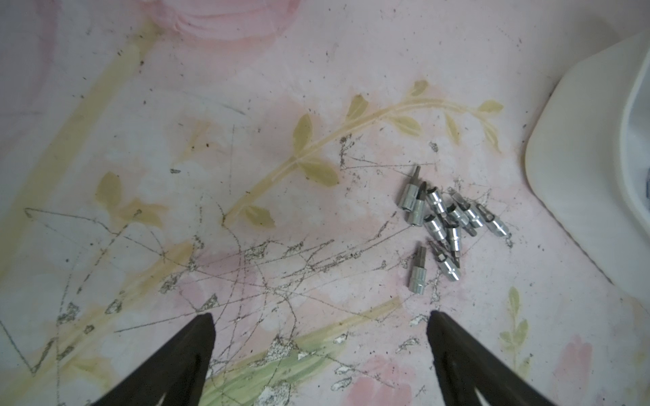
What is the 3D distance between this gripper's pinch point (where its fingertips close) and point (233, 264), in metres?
0.073

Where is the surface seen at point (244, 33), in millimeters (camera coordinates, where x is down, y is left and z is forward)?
(-97, 48, 144)

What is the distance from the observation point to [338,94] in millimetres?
161

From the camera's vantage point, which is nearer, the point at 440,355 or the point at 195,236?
the point at 440,355

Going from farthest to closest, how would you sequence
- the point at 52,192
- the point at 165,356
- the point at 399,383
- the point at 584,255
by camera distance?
the point at 584,255 > the point at 399,383 > the point at 52,192 > the point at 165,356

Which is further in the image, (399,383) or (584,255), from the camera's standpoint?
(584,255)

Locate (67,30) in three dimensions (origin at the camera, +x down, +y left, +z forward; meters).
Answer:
(-0.083, 0.134, 0.120)

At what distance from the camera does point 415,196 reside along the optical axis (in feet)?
0.552

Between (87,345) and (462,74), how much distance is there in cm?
30.6

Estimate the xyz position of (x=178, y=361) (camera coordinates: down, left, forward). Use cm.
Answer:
(4.9, 4.6, 7.4)

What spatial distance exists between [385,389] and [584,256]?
242 mm

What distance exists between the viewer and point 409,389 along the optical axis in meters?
0.176

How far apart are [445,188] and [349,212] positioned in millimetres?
86

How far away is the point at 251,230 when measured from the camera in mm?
145

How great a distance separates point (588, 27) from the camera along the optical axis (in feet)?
0.772

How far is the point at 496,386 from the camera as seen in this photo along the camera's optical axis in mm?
61

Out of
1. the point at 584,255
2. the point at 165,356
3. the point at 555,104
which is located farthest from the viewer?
the point at 584,255

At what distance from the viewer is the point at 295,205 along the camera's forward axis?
153 mm

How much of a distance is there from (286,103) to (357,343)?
0.165 meters

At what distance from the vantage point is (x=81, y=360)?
12.1cm

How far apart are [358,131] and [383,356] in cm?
15.7

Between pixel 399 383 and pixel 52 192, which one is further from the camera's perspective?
pixel 399 383

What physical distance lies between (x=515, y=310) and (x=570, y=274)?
80 mm

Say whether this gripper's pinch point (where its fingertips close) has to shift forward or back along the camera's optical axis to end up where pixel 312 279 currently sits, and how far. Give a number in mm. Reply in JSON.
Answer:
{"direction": "forward", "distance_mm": 60}

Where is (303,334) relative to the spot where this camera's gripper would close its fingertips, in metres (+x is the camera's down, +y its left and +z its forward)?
(0.036, 0.012, 0.058)

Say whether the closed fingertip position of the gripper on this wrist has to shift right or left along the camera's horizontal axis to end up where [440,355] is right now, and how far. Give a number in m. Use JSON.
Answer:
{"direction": "right", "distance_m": 0.046}

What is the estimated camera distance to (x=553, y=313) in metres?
0.220
